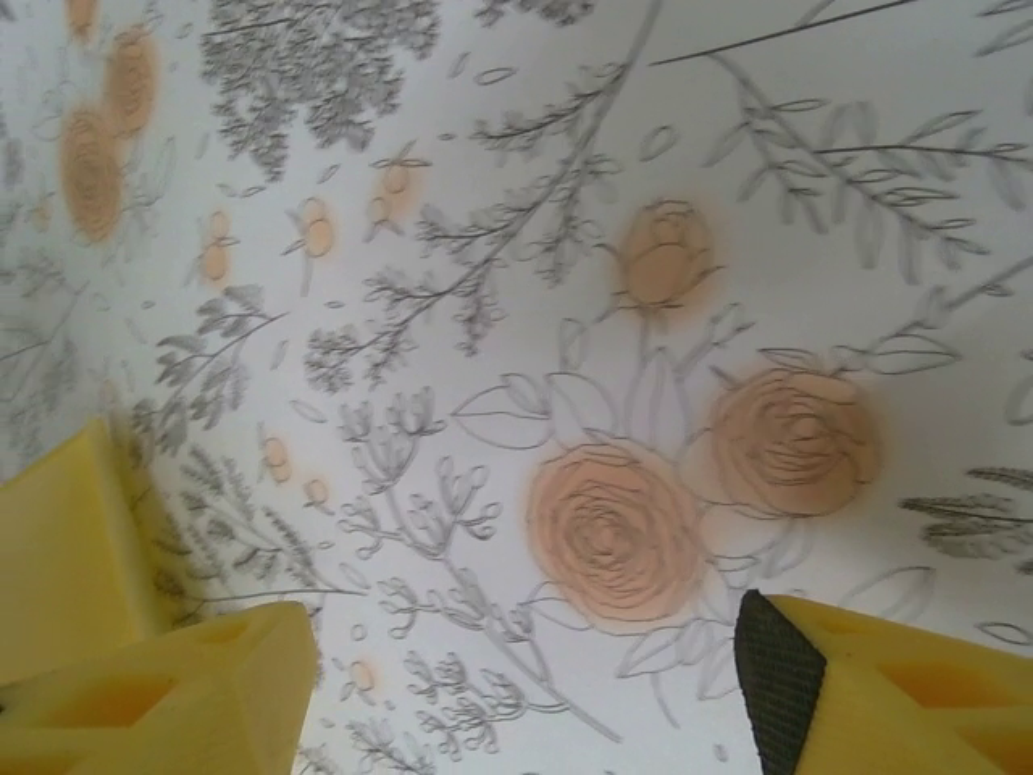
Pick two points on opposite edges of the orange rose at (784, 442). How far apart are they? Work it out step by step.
Real size: about 2.6 cm
Edges: (770, 514), (800, 370)
Size in the image = sqrt((800 - 770)^2 + (514 - 370)^2) = 147 px
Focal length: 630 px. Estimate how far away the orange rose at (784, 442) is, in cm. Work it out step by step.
Depth = focal length * real size / size in the image = 630 * 2.6 / 147 = 11.1 cm
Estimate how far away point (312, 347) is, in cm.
17.0
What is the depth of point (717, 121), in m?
0.106
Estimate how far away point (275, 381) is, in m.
0.181
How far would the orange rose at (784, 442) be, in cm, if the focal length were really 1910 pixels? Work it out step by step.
Depth = focal length * real size / size in the image = 1910 * 2.6 / 147 = 33.8 cm
